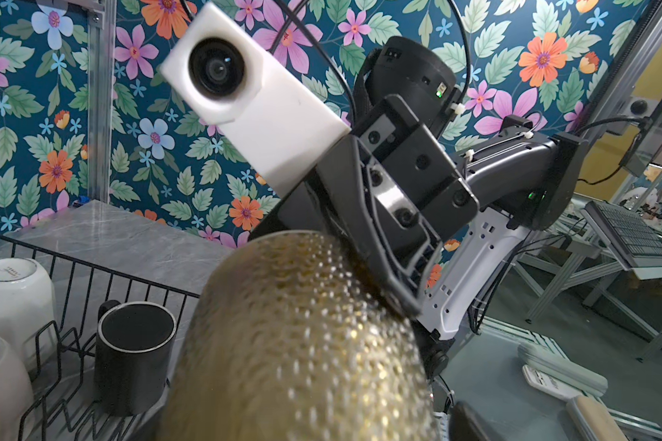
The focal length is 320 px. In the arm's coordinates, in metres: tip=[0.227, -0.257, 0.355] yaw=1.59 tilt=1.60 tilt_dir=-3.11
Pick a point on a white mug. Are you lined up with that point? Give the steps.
White mug: pixel (7, 292)
Spot straight below the gripper: (315, 422)
Error right in the image ≈ -0.286 m
Error up in the image ≈ 0.222 m
Image right, in the arm's axes = (cos(yaw), sin(yaw)) = (cos(1.59), sin(1.59)) = (-0.019, 1.000)
Image up, in the arm's axes = (-sin(yaw), cos(yaw)) = (-1.000, -0.019)
Move = error right × image right + error up × image up = -0.286 × (-0.019, 1.000) + 0.222 × (-1.000, -0.019) = (-0.217, -0.290) m
Target = tip + move = (0.227, -0.257) + (-0.217, -0.290) = (0.010, -0.547) m
Length of the move = √((-0.217)² + (-0.290)²) = 0.362 m
Lined up (within 0.02 m)? 0.362 ≥ 0.02, so no
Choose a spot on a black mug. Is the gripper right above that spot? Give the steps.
Black mug: pixel (136, 327)
Spot straight below the gripper: (315, 422)
Error right in the image ≈ -0.158 m
Error up in the image ≈ 0.232 m
Image right, in the arm's axes = (cos(yaw), sin(yaw)) = (cos(1.59), sin(1.59)) = (-0.019, 1.000)
Image up, in the arm's axes = (-sin(yaw), cos(yaw)) = (-1.000, -0.019)
Move = error right × image right + error up × image up = -0.158 × (-0.019, 1.000) + 0.232 × (-1.000, -0.019) = (-0.229, -0.162) m
Target = tip + move = (0.227, -0.257) + (-0.229, -0.162) = (-0.002, -0.419) m
Length of the move = √((-0.229)² + (-0.162)²) = 0.281 m
Lined up (within 0.02 m)? 0.281 ≥ 0.02, so no
